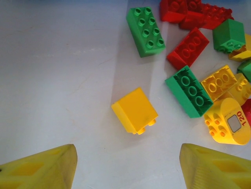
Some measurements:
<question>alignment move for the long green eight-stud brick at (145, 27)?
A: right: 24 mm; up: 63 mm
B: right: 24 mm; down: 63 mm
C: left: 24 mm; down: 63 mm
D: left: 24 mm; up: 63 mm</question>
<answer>A</answer>
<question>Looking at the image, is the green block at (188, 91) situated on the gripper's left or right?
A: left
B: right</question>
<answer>B</answer>
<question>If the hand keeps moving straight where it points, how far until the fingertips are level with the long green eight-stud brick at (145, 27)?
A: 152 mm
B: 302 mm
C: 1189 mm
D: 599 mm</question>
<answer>A</answer>
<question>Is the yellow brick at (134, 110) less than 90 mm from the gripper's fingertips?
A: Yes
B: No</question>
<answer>A</answer>
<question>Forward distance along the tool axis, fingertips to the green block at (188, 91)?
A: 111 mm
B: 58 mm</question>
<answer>A</answer>
